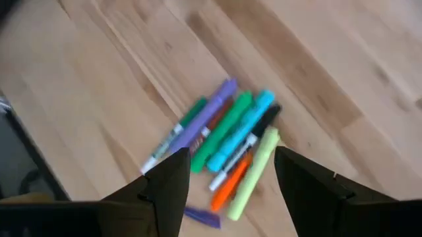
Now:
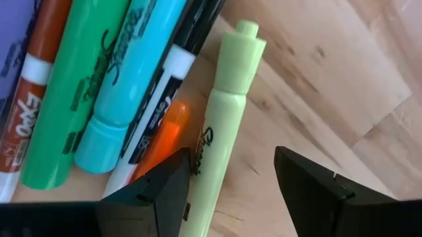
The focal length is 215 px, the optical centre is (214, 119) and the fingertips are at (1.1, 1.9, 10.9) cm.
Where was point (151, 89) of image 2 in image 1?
[240, 146]
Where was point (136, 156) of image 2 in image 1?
[228, 170]
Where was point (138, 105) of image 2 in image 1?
[233, 150]
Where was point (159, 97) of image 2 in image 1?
[242, 150]
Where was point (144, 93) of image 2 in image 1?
[237, 146]
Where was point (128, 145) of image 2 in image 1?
[227, 166]
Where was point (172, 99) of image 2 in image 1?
[247, 152]
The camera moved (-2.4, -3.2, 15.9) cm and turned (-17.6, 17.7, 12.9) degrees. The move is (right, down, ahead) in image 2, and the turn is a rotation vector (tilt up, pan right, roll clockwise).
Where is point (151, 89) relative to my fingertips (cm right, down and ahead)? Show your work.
Match in image 1: (240, 146)
Lens distortion: small
Without the rotation = (240, 146) rotated by (17.6, -17.7, -12.9) degrees = (171, 80)
Shift in x = 171 - 151 = 20 px
Pixels from centre = 171 - 214 = -43 px
Depth = (focal length · move right - pixels from centre · move ahead) / shift = (215 · (-2.4) - (-43) · 15.9) / 20 = (-516 - (-683.7)) / 20 = 167.7 / 20 = 8.4 cm
Right of the camera = (x - centre x) · depth / focal length = (151 - 214) · 8.4 / 215 = -2.5 cm
Down from the camera = (y - centre y) · depth / focal length = (89 - 119) · 8.4 / 215 = -1.2 cm
From the fingertips = (right, down, depth) - fingertips = (-2.5, -1.2, 8.4) - (1.1, 1.9, 10.9) = (-3.6, -3.1, -2.5) cm
Would closing now pinch that exact spot? no
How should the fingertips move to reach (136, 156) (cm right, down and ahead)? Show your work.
Match in image 1: (228, 170)
Lens distortion: small
Without the rotation = (228, 170) rotated by (17.6, -17.7, -12.9) degrees = (165, 107)
Shift in y = 107 - 156 = -49 px
Pixels from centre = 107 - 119 = -12 px
Depth = (focal length · move down - pixels from centre · move ahead) / shift = (215 · (-3.2) - (-12) · 15.9) / (-49) = (-688 - (-190.8)) / (-49) = -497.2 / (-49) = 10.1 cm
Right of the camera = (x - centre x) · depth / focal length = (136 - 214) · 10.1 / 215 = -3.7 cm
Down from the camera = (y - centre y) · depth / focal length = (156 - 119) · 10.1 / 215 = 1.7 cm
From the fingertips = (right, down, depth) - fingertips = (-3.7, 1.7, 10.1) - (1.1, 1.9, 10.9) = (-4.8, -0.2, -0.8) cm
Would closing now pinch that exact spot? maybe
